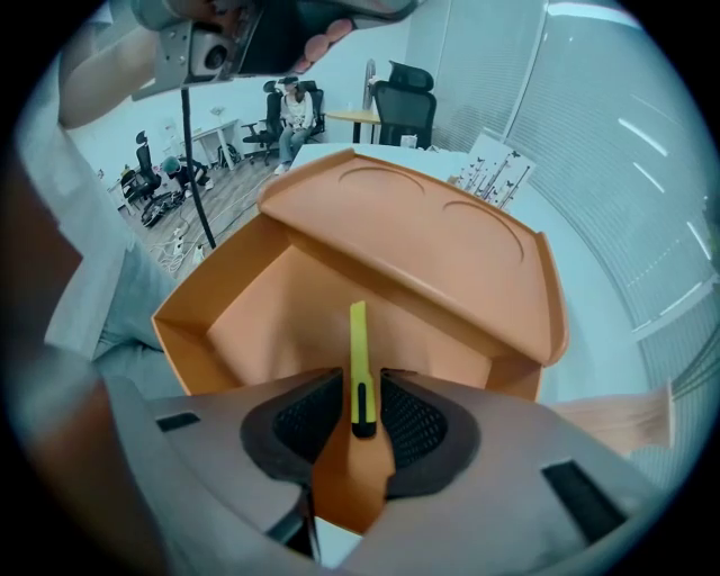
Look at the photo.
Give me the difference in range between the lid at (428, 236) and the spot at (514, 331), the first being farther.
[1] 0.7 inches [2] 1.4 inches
[2]

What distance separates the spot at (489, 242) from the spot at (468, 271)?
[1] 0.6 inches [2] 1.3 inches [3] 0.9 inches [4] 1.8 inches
[4]

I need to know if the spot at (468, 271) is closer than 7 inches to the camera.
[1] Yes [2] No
[1]

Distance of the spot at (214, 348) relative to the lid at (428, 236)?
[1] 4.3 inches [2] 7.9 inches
[2]

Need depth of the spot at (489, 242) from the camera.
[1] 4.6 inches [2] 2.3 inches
[1]

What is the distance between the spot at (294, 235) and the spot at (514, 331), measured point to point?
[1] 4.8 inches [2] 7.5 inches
[2]

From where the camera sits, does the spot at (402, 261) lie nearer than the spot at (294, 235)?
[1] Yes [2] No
[1]

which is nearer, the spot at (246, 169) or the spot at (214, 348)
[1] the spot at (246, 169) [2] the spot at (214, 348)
[2]

